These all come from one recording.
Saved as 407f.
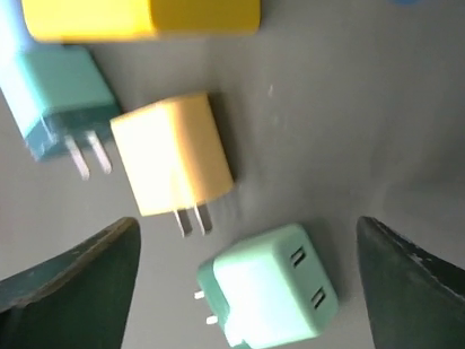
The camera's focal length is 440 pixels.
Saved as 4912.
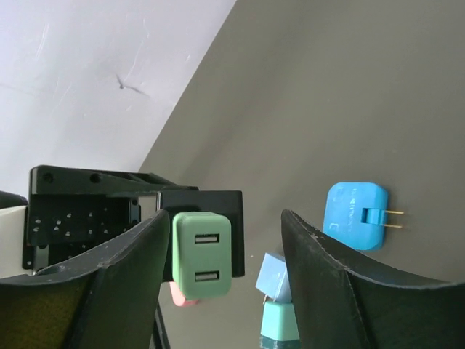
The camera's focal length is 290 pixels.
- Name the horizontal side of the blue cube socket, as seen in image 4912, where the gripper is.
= left
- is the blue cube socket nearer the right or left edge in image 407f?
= left
